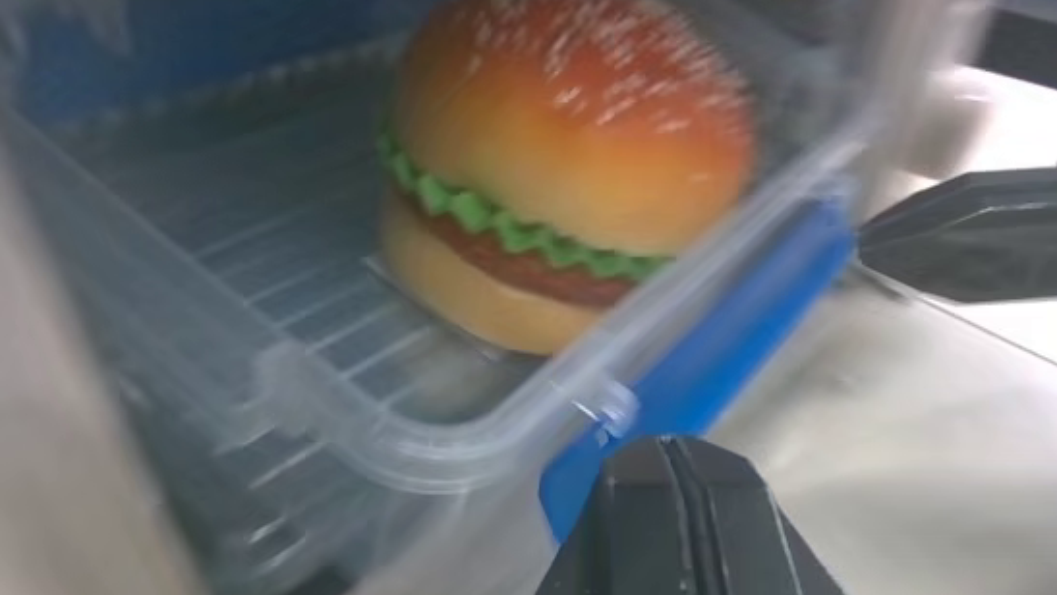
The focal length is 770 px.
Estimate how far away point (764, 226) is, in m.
0.210
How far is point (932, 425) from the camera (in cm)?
25.4
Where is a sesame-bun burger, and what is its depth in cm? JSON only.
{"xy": [565, 141], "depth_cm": 18.1}
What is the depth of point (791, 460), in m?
0.240
